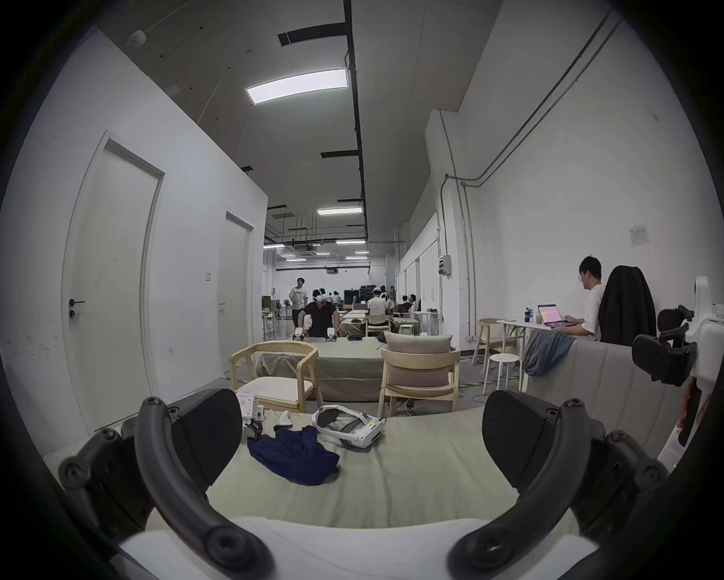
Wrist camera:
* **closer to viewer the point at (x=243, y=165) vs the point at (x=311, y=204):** The point at (x=243, y=165)
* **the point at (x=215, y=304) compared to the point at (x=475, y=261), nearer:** The point at (x=215, y=304)
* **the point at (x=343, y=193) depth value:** 7.93 m
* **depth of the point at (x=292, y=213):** 8.92 m
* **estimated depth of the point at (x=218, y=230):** 2.37 m
